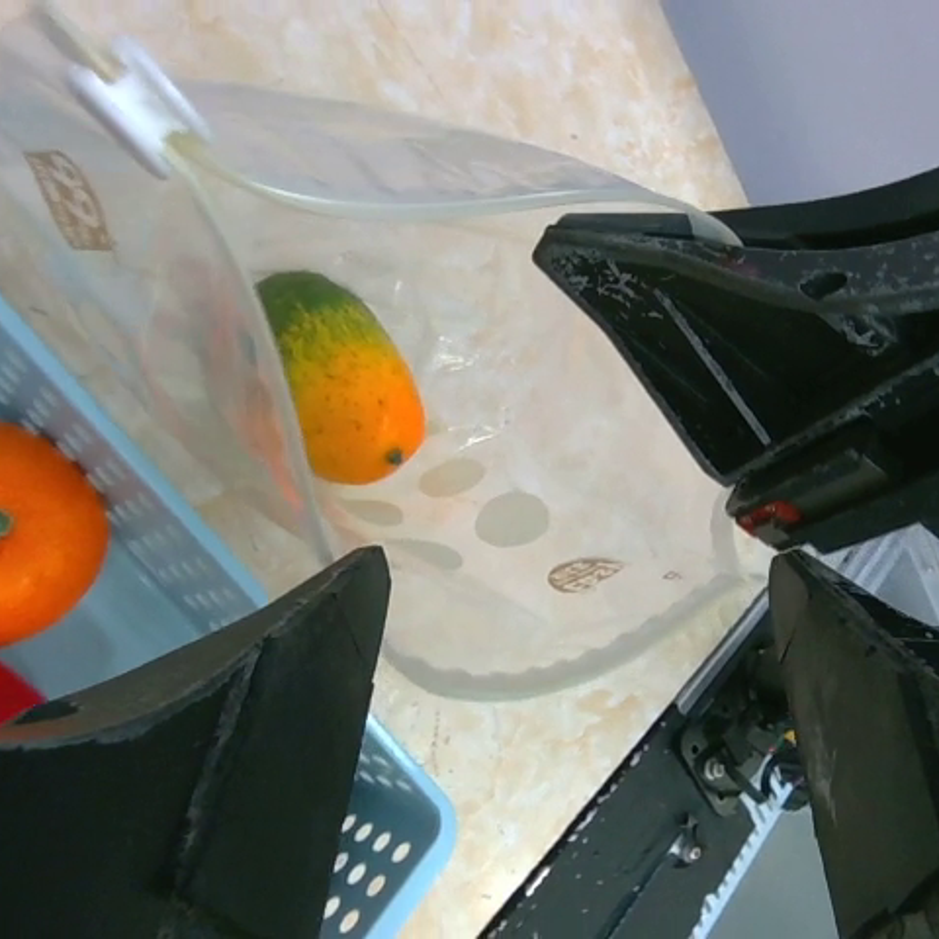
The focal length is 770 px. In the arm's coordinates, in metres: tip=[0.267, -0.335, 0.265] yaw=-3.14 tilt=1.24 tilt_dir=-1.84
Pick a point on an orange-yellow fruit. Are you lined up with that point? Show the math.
Orange-yellow fruit: at (24, 527)
Going straight down, the gripper lands at: (239, 632)
Error right in the image ≈ -0.087 m
Error up in the image ≈ 0.027 m
Image right, in the arm's axes = (cos(yaw), sin(yaw)) = (cos(-3.14), sin(-3.14)) = (-1.000, -0.002)
Image up, in the arm's axes = (-sin(yaw), cos(yaw)) = (0.002, -1.000)
Move = error right × image right + error up × image up = -0.087 × (-1.000, -0.002) + 0.027 × (0.002, -1.000) = (0.087, -0.027) m
New position = tip + move = (0.267, -0.335) + (0.087, -0.027) = (0.354, -0.362) m
Length of the move = √(0.087² + (-0.027)²) = 0.091 m
Lined up (within 0.02 m)? 0.091 ≥ 0.02, so no
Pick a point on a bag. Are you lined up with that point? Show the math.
Bag: at (554, 533)
Going straight down, the gripper lands at: (239, 632)
Error right in the image ≈ 0.175 m
Error up in the image ≈ 0.068 m
Image right, in the arm's axes = (cos(yaw), sin(yaw)) = (cos(-3.14), sin(-3.14)) = (-1.000, -0.002)
Image up, in the arm's axes = (-sin(yaw), cos(yaw)) = (0.002, -1.000)
Move = error right × image right + error up × image up = 0.175 × (-1.000, -0.002) + 0.068 × (0.002, -1.000) = (-0.175, -0.068) m
New position = tip + move = (0.267, -0.335) + (-0.175, -0.068) = (0.092, -0.403) m
Length of the move = √((-0.175)² + (-0.068)²) = 0.188 m
Lined up (within 0.02 m)? 0.188 ≥ 0.02, so no
